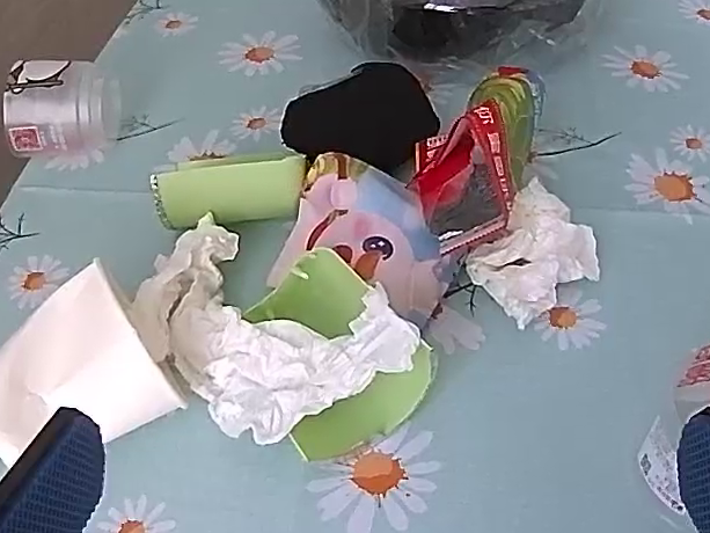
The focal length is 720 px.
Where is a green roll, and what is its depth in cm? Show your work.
Position in the image: (228, 191)
Endpoints: (153, 198), (301, 188)
Size in the image = √((301 - 153)² + (198 - 188)²) = 148 px
True size ≈ 8.1 cm
Distance from the camera = focal length × true size / size in the image = 720 × 8.1 / 148 = 39.4 cm
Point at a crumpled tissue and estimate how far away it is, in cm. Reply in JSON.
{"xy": [275, 348], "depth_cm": 31.6}
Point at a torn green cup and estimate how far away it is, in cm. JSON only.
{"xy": [356, 388], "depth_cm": 30.4}
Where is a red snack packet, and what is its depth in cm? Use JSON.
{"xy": [466, 191], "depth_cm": 33.9}
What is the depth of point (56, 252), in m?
0.405
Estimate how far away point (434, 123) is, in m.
0.432
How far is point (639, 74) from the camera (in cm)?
51.9
